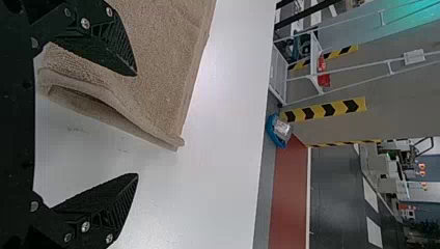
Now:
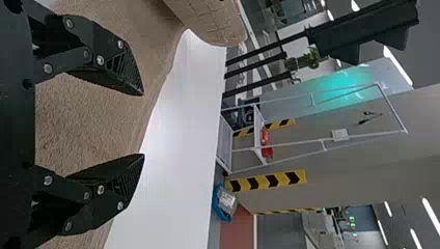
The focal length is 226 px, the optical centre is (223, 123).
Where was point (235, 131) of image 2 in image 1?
[290, 64]
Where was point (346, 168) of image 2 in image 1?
[416, 92]
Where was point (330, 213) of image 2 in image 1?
[395, 159]
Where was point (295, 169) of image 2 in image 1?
[354, 97]
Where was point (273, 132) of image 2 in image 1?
[331, 62]
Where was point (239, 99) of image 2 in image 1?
[294, 30]
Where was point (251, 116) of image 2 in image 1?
[308, 47]
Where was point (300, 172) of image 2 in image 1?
[359, 100]
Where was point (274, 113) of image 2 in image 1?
[334, 39]
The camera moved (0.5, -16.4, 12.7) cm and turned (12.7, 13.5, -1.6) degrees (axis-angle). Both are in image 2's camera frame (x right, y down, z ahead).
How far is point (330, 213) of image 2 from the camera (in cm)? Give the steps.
Same point in image 1: (395, 159)
Lens distortion: small
Corrected for the turn = (395, 159) rotated by (-12.7, -13.5, 1.6) degrees = (328, 208)
Shift in y = 208 - 213 = -5 px, too small to triangulate
Depth ≈ 869.2 cm
